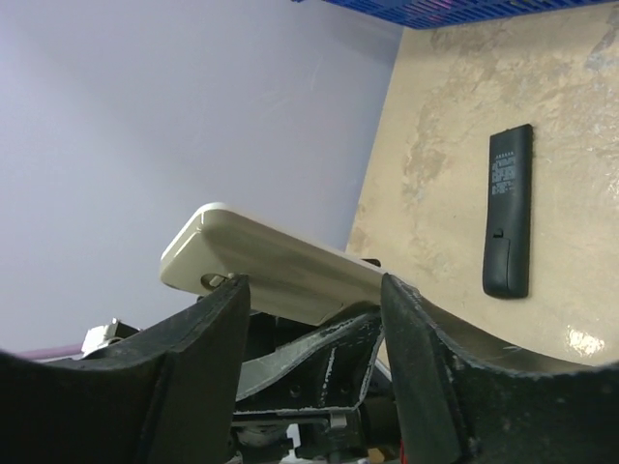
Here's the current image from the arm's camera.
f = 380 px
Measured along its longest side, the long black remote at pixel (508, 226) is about 18.0 cm.
